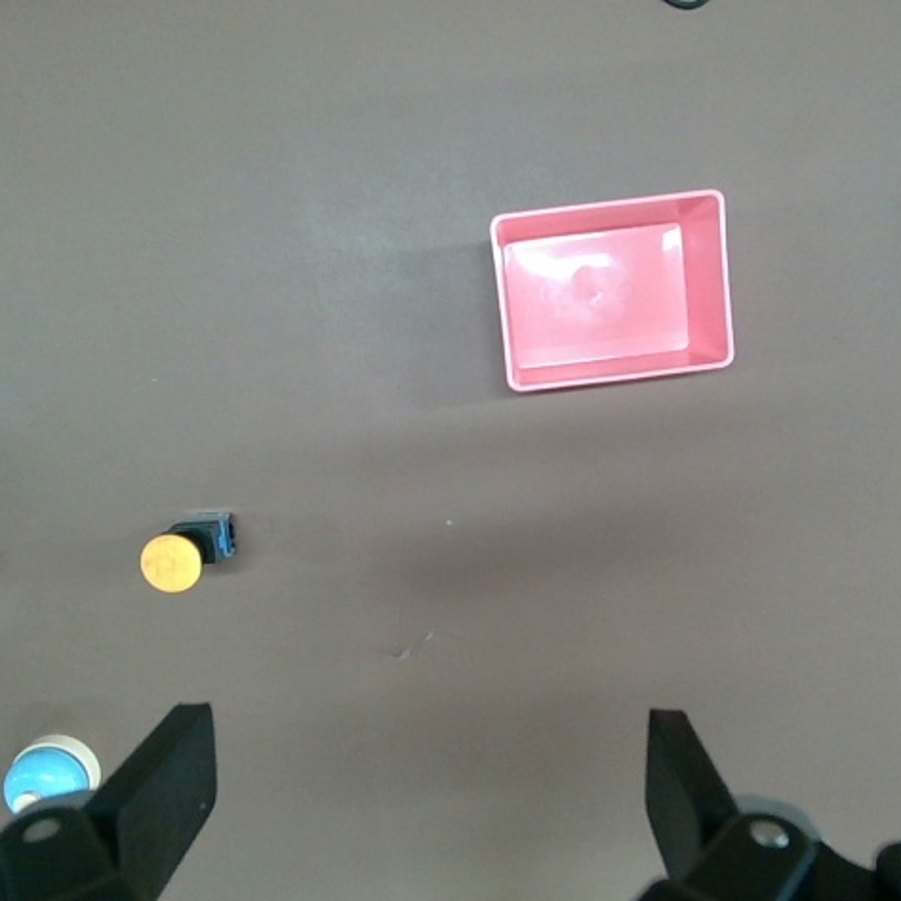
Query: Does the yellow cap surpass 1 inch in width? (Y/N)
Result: Y
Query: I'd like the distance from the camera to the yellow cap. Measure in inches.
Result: approx. 18.5 inches
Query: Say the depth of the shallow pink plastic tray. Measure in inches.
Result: approx. 20.6 inches
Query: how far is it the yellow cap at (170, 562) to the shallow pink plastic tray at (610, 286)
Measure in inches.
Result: approx. 13.8 inches
